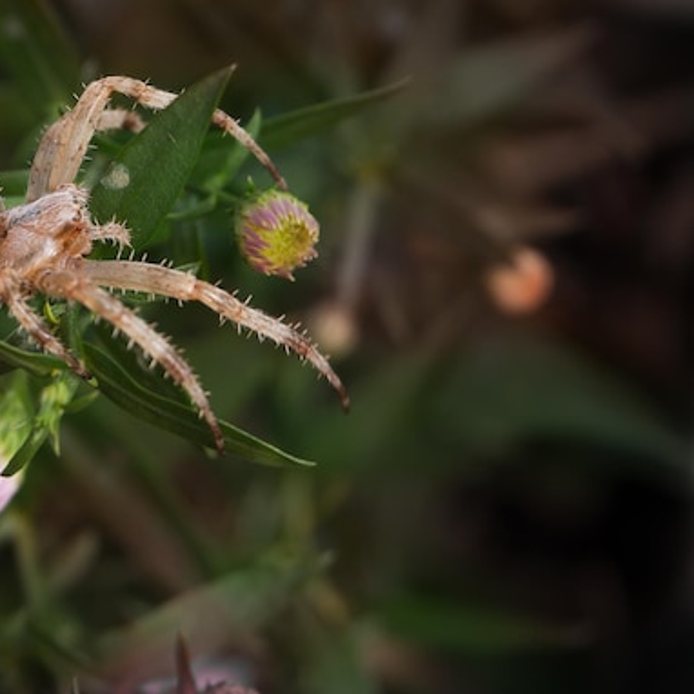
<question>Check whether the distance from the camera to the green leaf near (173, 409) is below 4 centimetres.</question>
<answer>no</answer>
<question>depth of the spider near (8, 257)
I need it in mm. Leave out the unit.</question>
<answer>103</answer>
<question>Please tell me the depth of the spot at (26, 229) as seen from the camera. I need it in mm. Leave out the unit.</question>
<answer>105</answer>
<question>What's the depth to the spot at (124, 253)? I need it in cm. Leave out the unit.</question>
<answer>10.5</answer>
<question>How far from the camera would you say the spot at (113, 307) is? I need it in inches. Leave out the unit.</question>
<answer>4.1</answer>
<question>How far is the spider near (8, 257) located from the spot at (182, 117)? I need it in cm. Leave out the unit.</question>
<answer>1.1</answer>
